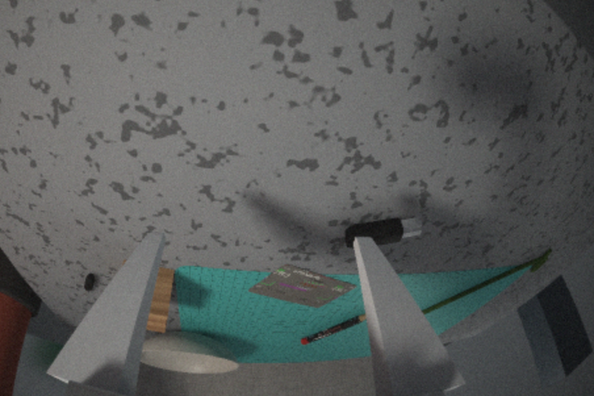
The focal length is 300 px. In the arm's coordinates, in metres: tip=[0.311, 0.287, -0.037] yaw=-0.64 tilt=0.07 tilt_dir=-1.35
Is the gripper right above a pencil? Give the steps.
Pencil: at (334, 329)
Where the gripper would land: (256, 154)
Gap right in the image ≈ 0.095 m
Gap up in the image ≈ -0.257 m
Image right, in the arm's axes = (cos(yaw), sin(yaw)) = (cos(-0.64), sin(-0.64)) = (0.802, -0.597)
Image up, in the arm's axes = (-sin(yaw), cos(yaw)) = (0.597, 0.802)
Move = gap right × image right + gap up × image up = 0.095 × (0.802, -0.597) + (-0.257) × (0.597, 0.802) = (-0.077, -0.263) m
Goal = tip + move = (0.311, 0.287) + (-0.077, -0.263) = (0.234, 0.024) m
Distance to move = √((-0.077)² + (-0.263)²) = 0.274 m
Lined up (within 0.02 m)? 0.274 ≥ 0.02, so no
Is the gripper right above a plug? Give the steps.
Plug: at (384, 230)
Where the gripper would land: (256, 154)
Gap right in the image ≈ 0.082 m
Gap up in the image ≈ -0.053 m
Image right, in the arm's axes = (cos(yaw), sin(yaw)) = (cos(-0.64), sin(-0.64)) = (0.802, -0.597)
Image up, in the arm's axes = (-sin(yaw), cos(yaw)) = (0.597, 0.802)
Move = gap right × image right + gap up × image up = 0.082 × (0.802, -0.597) + (-0.053) × (0.597, 0.802) = (0.034, -0.091) m
Goal = tip + move = (0.311, 0.287) + (0.034, -0.091) = (0.345, 0.196) m
Distance to move = √(0.034² + (-0.091)²) = 0.097 m
Lined up (within 0.02 m)? 0.097 ≥ 0.02, so no
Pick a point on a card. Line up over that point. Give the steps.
Card: at (301, 287)
Where the gripper would land: (256, 154)
Gap right in the image ≈ 0.040 m
Gap up in the image ≈ -0.142 m
Image right, in the arm's axes = (cos(yaw), sin(yaw)) = (cos(-0.64), sin(-0.64)) = (0.802, -0.597)
Image up, in the arm's axes = (-sin(yaw), cos(yaw)) = (0.597, 0.802)
Move = gap right × image right + gap up × image up = 0.040 × (0.802, -0.597) + (-0.142) × (0.597, 0.802) = (-0.053, -0.138) m
Goal = tip + move = (0.311, 0.287) + (-0.053, -0.138) = (0.258, 0.149) m
Distance to move = √((-0.053)² + (-0.138)²) = 0.148 m
Lined up to begin with (within 0.02 m)? 0.148 ≥ 0.02, so no
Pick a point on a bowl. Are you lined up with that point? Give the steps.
Bowl: at (185, 359)
Where the gripper would land: (256, 154)
Gap right in the image ≈ -0.101 m
Gap up in the image ≈ -0.353 m
Image right, in the arm's axes = (cos(yaw), sin(yaw)) = (cos(-0.64), sin(-0.64)) = (0.802, -0.597)
Image up, in the arm's axes = (-sin(yaw), cos(yaw)) = (0.597, 0.802)
Move = gap right × image right + gap up × image up = -0.101 × (0.802, -0.597) + (-0.353) × (0.597, 0.802) = (-0.292, -0.223) m
Goal = tip + move = (0.311, 0.287) + (-0.292, -0.223) = (0.019, 0.064) m
Distance to move = √((-0.292)² + (-0.223)²) = 0.367 m
Lined up (within 0.02 m)? 0.367 ≥ 0.02, so no
